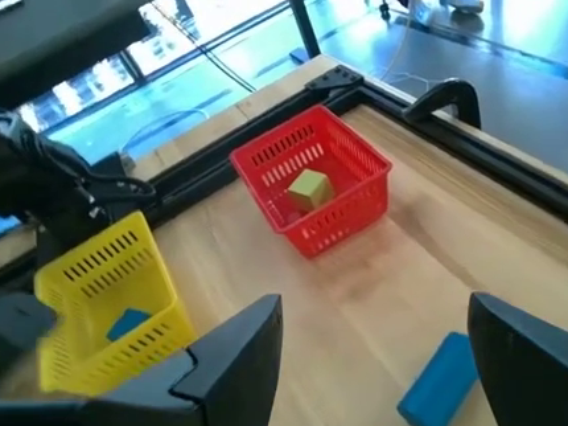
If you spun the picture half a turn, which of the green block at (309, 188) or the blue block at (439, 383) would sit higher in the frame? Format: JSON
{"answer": "the blue block"}
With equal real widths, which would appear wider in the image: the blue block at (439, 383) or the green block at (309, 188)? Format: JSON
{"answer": "the blue block"}
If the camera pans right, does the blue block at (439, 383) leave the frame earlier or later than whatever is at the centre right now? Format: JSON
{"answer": "later"}
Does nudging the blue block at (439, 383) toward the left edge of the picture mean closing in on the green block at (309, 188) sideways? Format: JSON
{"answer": "yes"}
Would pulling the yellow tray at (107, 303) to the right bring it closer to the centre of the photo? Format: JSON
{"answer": "yes"}
